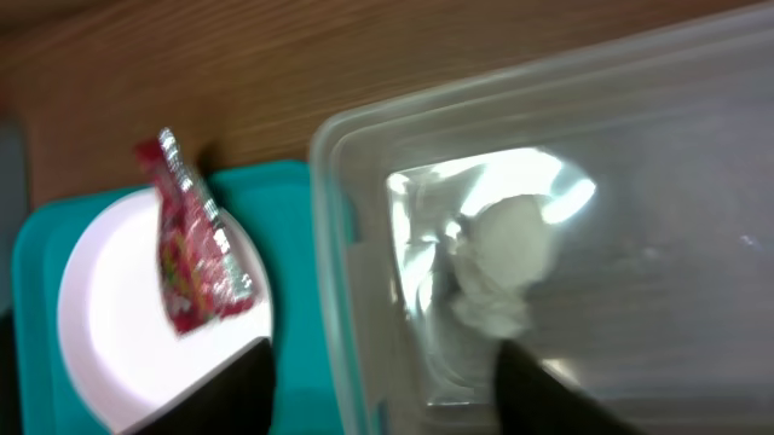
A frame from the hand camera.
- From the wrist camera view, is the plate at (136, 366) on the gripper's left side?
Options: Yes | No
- Yes
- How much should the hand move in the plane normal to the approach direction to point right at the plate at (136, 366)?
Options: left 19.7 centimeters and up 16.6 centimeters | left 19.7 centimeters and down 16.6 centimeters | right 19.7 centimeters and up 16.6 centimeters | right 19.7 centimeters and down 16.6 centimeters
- left 19.7 centimeters and down 16.6 centimeters
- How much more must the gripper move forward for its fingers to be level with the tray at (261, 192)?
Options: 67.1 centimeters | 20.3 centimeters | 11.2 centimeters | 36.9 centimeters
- 20.3 centimeters
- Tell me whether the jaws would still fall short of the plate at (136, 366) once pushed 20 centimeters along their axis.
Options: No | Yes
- No
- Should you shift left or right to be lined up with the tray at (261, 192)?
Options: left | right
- left
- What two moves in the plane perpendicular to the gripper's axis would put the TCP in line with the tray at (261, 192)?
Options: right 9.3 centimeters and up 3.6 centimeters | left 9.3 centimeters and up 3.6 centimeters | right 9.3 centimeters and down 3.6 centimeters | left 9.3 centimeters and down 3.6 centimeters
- left 9.3 centimeters and down 3.6 centimeters
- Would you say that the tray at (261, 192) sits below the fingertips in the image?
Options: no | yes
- no
